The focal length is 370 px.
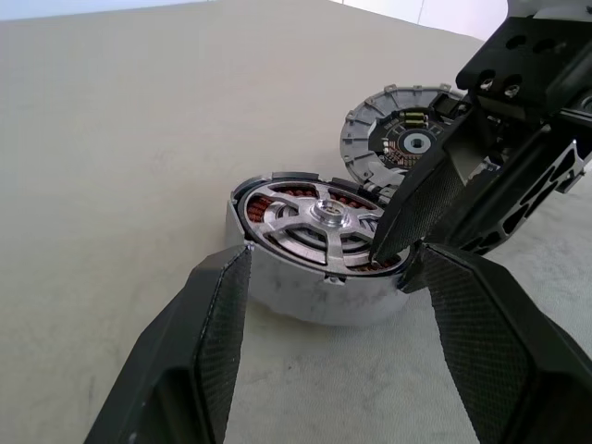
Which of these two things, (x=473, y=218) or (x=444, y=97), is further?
(x=444, y=97)

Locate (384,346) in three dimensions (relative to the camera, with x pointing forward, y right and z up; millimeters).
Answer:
(191, 46, -64)

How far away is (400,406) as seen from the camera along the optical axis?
167 mm

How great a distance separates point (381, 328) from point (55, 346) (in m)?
0.165

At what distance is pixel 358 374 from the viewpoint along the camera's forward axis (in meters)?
0.178

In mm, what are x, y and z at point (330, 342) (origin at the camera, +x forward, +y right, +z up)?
(190, 17, -61)

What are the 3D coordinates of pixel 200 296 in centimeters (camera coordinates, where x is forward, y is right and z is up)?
(7.0, -1.9, -1.4)

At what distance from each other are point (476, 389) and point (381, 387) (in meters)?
0.110

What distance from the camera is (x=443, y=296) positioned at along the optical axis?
0.092m

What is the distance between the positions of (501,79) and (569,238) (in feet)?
0.677

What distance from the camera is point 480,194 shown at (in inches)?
5.31

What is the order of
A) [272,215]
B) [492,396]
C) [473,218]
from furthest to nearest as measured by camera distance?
1. [272,215]
2. [473,218]
3. [492,396]

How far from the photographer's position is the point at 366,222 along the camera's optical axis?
0.196m

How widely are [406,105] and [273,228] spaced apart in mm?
111

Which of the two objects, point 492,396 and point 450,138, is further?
point 450,138

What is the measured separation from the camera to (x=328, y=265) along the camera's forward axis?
162 millimetres

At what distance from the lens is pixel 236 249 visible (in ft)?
0.310

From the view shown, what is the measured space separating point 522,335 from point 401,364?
0.133m

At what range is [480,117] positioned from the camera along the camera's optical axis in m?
0.149

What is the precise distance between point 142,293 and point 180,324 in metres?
0.153

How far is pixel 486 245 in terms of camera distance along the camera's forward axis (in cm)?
14.4

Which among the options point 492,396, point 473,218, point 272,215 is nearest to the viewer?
point 492,396

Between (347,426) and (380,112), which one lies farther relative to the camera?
(380,112)
